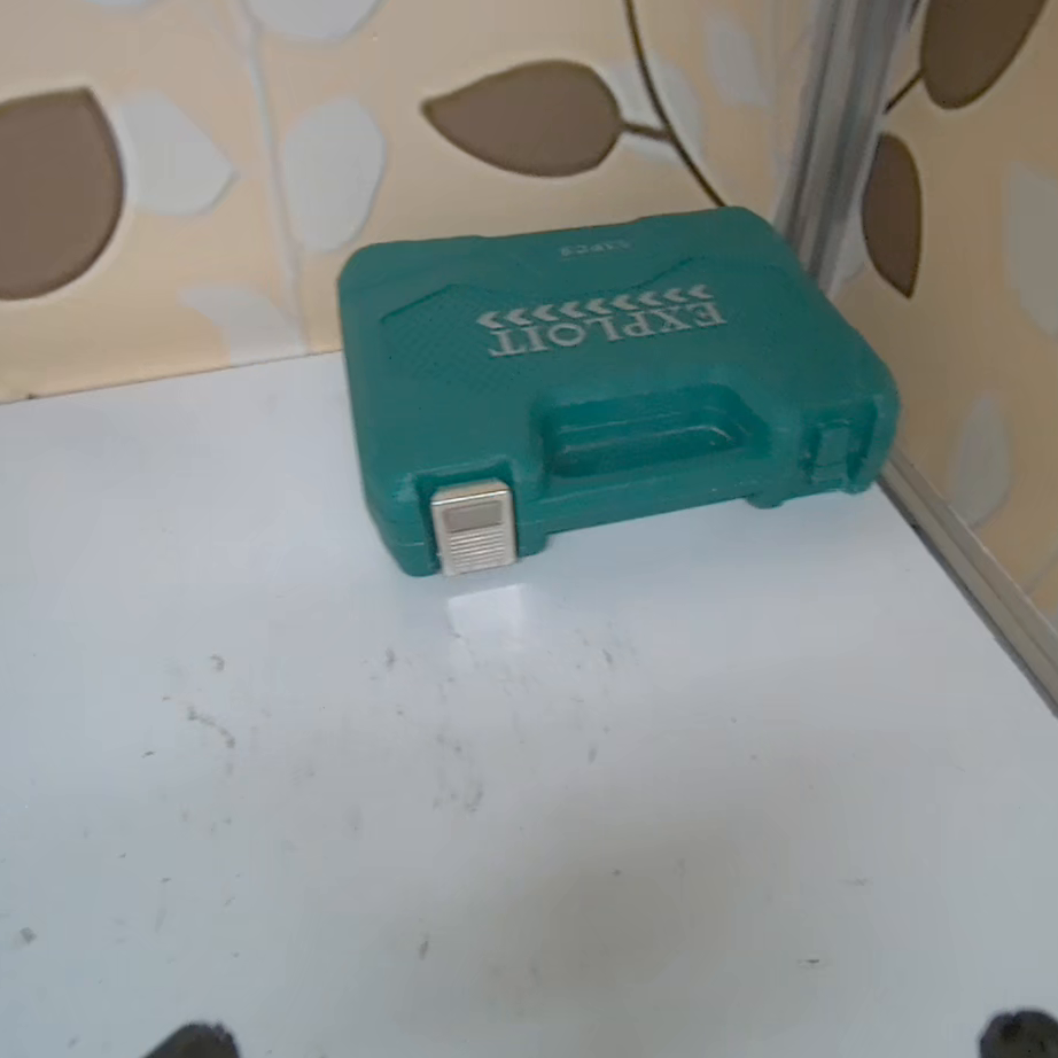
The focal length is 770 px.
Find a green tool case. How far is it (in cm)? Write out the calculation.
Position in the image: (591, 376)
Edges: (353, 417), (864, 342)
Apparent size = √((864 − 353)² + (417 − 342)²) = 516 px
Actual size ≈ 25.0 cm
Distance from the camera = focal length × actual size / apparent size = 770 × 25.0 / 516 = 37.3 cm
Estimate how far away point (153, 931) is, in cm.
25.5
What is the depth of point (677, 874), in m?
0.272
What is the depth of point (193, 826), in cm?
27.7
